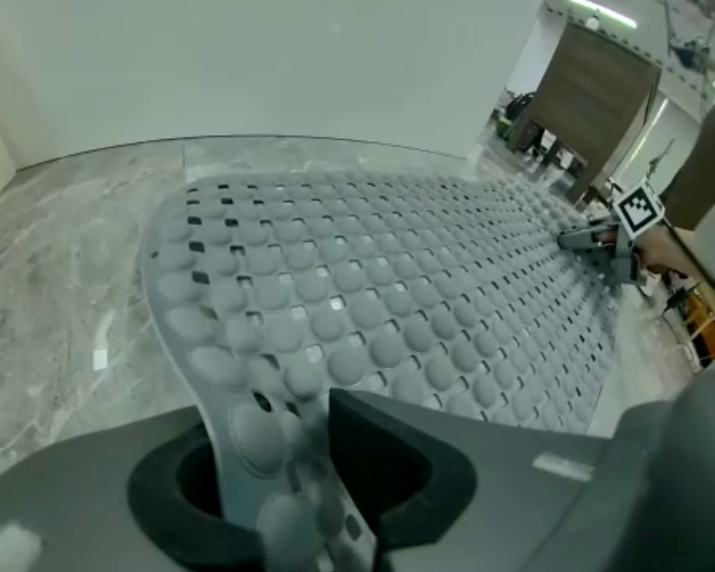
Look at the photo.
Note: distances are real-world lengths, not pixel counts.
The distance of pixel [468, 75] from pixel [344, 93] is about 26.8 cm.
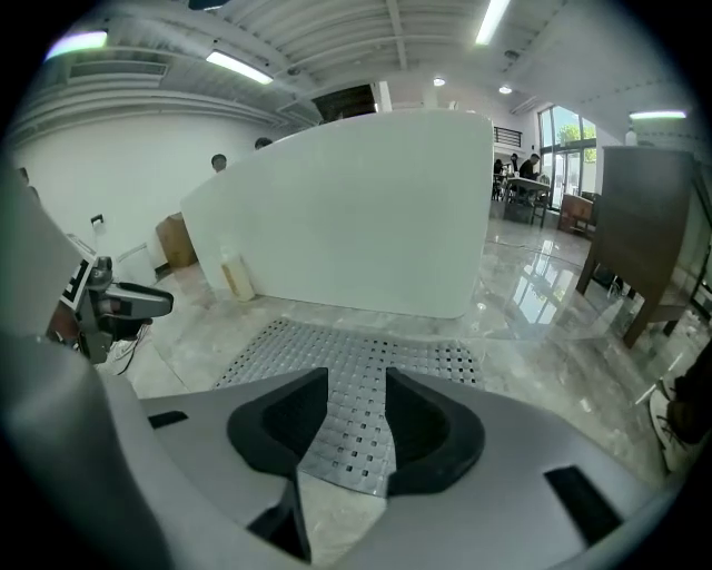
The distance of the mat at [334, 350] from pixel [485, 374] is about 39.9 cm.
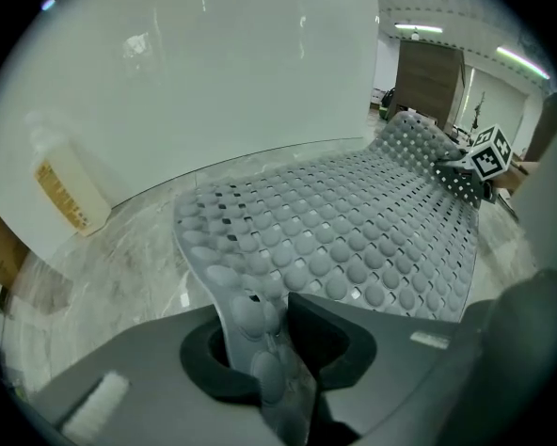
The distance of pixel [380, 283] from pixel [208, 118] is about 38.5 cm.
